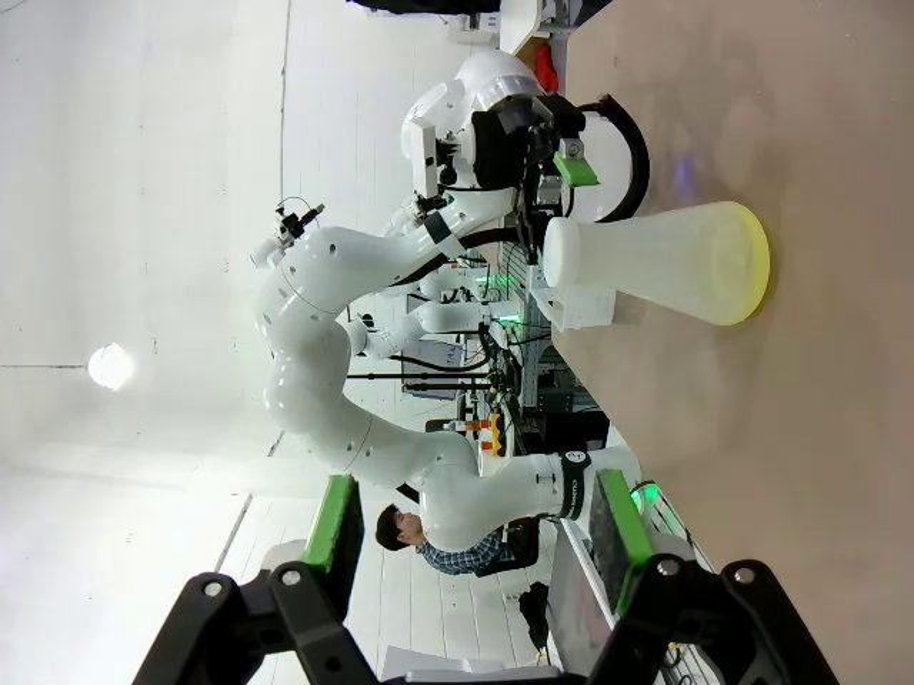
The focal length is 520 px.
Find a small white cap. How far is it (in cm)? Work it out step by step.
Position in the image: (563, 234)
Endpoints: (561, 219), (561, 286)
Span in pixels = 286 - 219 = 67 px
True span ≈ 4.9 cm
Depth = focal length * true span / span in pixels = 520 * 4.9 / 67 = 38.0 cm
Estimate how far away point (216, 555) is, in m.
3.052
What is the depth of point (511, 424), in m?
2.035
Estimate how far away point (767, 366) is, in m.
0.354
